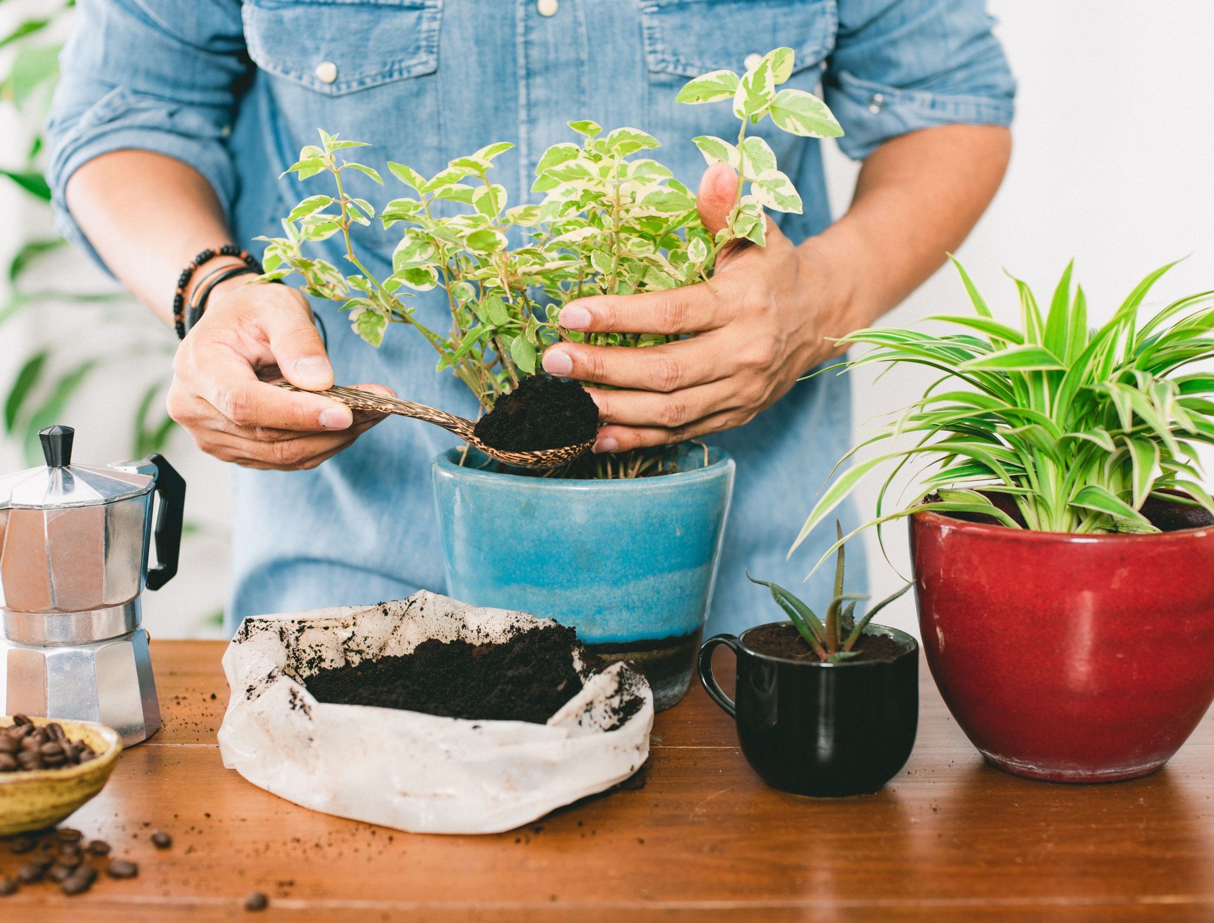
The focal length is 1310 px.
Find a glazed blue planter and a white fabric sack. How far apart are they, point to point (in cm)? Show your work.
Glazed blue planter: at (593, 555), depth: about 68.1 cm
White fabric sack: at (415, 741), depth: about 58.1 cm
Gap in the image plane: about 10.8 cm
Depth gap = 68.1 - 58.1 = 10.0 cm
Straight-line distance = sqrt(gap in the image plane^2 + depth gap^2) = sqrt(10.8^2 + 10.0^2) = 14.7 cm
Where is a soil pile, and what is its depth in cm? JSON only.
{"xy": [465, 679], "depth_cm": 64.8}
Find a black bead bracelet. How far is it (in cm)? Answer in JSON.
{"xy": [191, 273], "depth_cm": 84.7}
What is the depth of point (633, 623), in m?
0.698
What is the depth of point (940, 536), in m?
0.625
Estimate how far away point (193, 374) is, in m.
0.745
